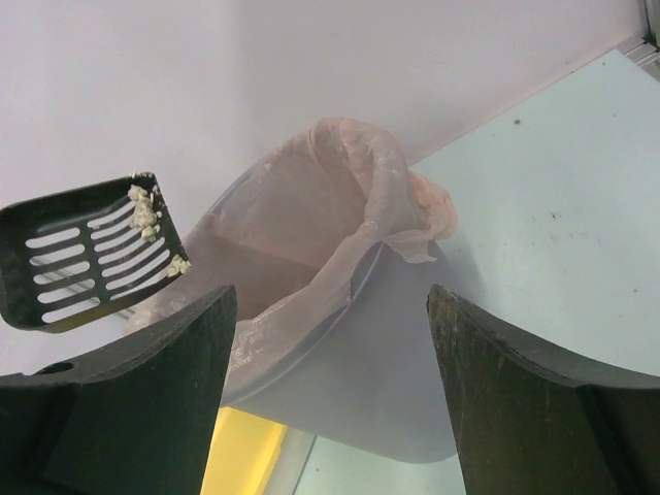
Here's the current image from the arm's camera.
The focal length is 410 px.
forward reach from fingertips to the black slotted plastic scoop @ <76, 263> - 84 millimeters.
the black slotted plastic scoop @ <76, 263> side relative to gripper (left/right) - Left.
